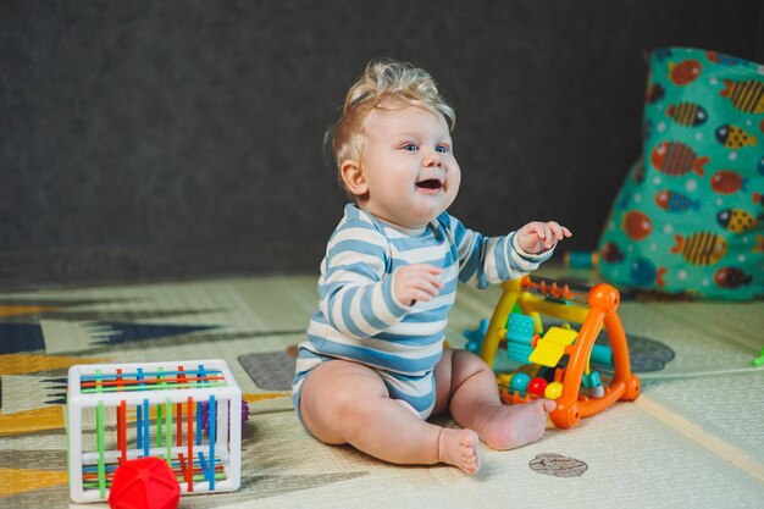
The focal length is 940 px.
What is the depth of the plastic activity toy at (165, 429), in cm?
99.6
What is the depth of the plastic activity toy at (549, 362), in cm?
125.3
